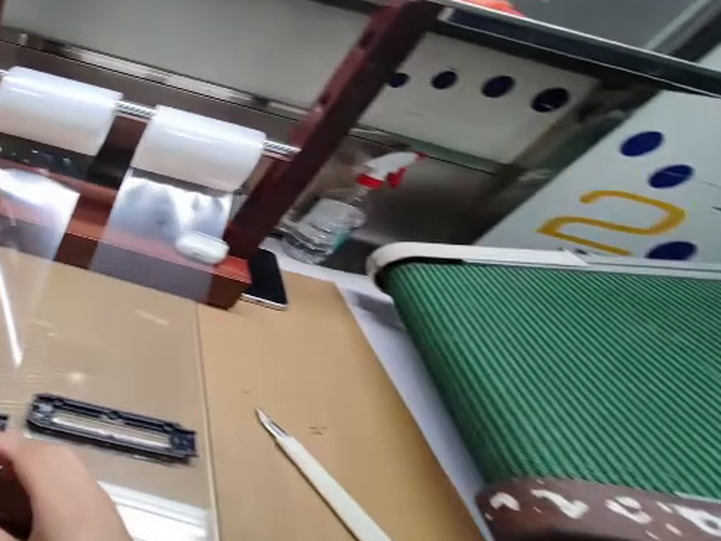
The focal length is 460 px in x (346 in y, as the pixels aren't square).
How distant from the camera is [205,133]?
16.38 inches

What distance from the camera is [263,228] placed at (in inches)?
20.49

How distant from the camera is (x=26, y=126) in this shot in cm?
34.5

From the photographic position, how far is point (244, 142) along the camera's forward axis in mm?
437

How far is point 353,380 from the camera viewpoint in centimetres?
54.4

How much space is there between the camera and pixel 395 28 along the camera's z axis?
40.6 cm

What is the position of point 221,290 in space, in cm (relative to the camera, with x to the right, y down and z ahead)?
(-13.1, 3.4, 50.8)

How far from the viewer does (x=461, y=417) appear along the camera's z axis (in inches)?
19.58

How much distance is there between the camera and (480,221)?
848 millimetres

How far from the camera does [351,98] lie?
1.431 feet

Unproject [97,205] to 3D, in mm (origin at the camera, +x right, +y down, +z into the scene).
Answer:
(-254, -86, 443)
